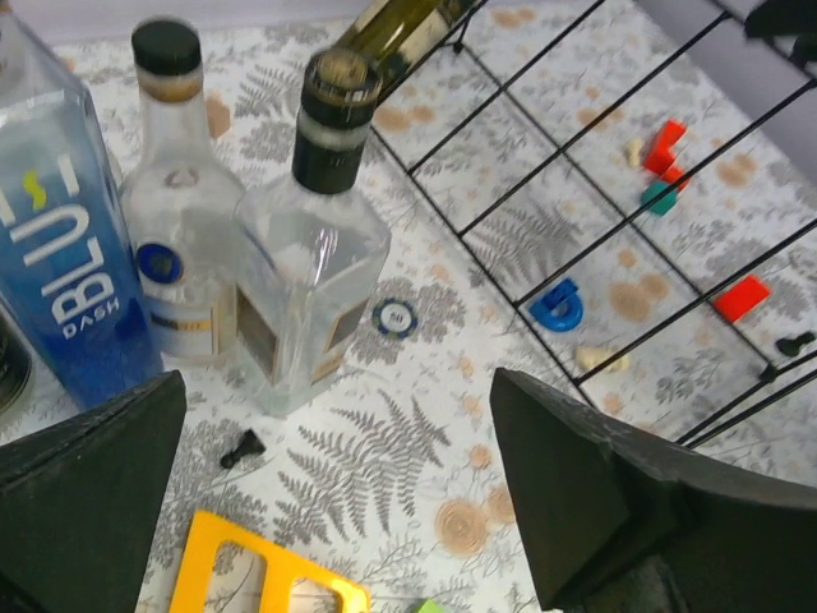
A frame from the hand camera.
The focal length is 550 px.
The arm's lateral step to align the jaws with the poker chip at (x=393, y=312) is four centimetres right.
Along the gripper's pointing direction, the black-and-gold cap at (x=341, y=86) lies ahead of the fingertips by eleven centimetres.
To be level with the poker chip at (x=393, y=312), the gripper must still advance twenty-three centimetres.
